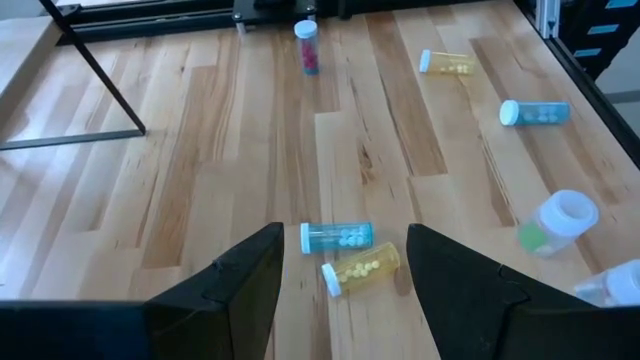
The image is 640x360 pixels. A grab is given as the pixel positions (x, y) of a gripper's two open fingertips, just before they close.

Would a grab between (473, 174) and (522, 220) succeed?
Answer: No

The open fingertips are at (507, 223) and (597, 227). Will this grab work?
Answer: Yes

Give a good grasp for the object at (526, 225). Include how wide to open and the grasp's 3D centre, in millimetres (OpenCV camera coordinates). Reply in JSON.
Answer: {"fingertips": [[524, 202], [584, 252]], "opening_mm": 54, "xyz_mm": [182, 34, 254]}

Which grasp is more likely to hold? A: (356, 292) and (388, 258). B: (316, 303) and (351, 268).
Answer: B

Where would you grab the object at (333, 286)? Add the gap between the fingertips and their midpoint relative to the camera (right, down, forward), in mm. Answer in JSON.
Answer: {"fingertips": [[304, 307], [357, 259]], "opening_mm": 59, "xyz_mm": [8, 83, 268]}

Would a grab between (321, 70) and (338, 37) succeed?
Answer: No

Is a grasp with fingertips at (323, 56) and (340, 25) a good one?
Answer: No

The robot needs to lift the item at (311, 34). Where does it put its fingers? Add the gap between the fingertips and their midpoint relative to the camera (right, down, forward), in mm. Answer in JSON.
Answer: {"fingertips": [[289, 52], [327, 47]], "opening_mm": 47, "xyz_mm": [-17, -165, 403]}

